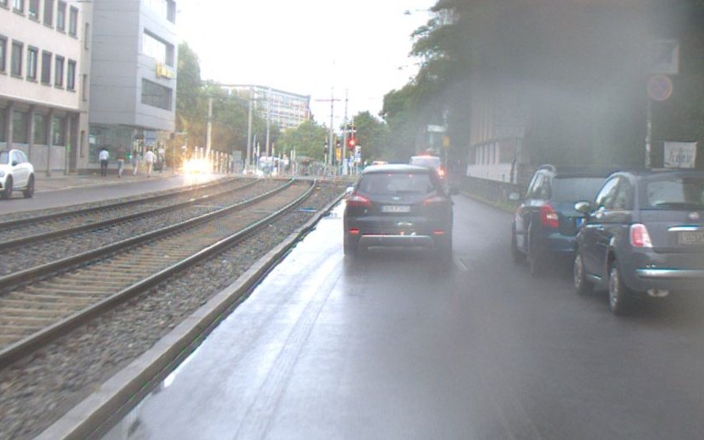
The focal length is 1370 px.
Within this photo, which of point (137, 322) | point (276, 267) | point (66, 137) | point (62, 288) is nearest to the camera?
point (137, 322)

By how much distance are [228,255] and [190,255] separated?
23.3 inches

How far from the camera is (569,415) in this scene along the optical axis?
27.6 ft

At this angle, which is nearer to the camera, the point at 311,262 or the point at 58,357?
the point at 58,357

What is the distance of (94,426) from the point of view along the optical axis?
768 cm

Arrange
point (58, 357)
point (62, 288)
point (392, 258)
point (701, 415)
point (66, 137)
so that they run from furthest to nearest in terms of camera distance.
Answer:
point (66, 137), point (392, 258), point (62, 288), point (58, 357), point (701, 415)

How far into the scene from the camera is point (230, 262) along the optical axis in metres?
19.2

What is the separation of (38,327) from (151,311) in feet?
4.61

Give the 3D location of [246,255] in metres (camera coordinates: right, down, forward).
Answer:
(-1.66, 0.52, 21.59)

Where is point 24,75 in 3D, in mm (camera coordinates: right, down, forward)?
(-16684, -7053, 70282)

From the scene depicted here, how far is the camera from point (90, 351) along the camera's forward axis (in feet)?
35.5

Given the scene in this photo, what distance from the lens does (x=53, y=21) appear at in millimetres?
75916

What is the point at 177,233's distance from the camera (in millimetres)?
26871

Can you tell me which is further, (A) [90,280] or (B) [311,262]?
(B) [311,262]

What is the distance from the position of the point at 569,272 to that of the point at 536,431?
11484mm

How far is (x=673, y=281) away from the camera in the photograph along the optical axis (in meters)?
14.0

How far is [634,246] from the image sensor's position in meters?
14.1

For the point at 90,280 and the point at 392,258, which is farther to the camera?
the point at 392,258

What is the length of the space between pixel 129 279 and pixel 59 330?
6.06m

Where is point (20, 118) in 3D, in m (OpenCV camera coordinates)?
(-17.22, -5.06, 71.78)

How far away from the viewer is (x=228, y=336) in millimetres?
12233

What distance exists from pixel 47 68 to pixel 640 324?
215ft

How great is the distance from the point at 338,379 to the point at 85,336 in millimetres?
3110
